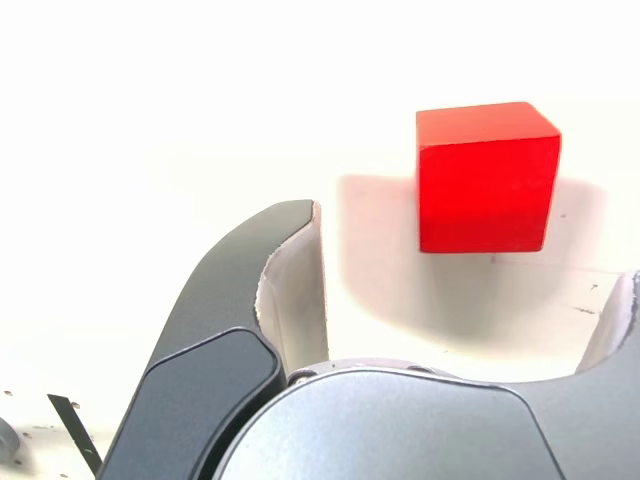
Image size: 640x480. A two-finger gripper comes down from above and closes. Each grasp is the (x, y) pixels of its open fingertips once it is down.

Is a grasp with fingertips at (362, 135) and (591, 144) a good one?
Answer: Yes

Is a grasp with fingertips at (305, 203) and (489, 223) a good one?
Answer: No

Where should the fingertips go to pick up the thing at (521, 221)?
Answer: [[386, 171], [562, 161]]

